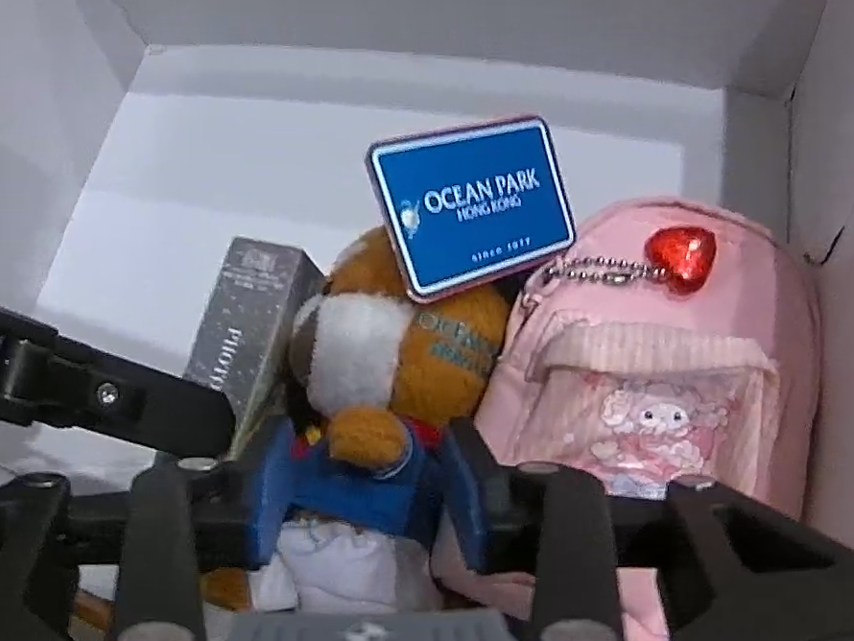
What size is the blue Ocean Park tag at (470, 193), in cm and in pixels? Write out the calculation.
Real span ≈ 3.7 cm
Edge pixels: (452, 128), (495, 280)
Span in pixels = √((495 - 452)² + (280 - 128)²) = 158 px
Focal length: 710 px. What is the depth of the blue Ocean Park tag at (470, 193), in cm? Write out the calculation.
Depth = focal length × real span / span in pixels = 710 × 3.7 / 158 = 16.6 cm
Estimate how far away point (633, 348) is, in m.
0.14
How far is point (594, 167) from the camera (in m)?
0.22
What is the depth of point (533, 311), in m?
0.16
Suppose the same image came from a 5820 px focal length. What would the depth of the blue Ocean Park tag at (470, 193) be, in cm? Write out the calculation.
Depth = focal length × real span / span in pixels = 5820 × 3.7 / 158 = 136.3 cm
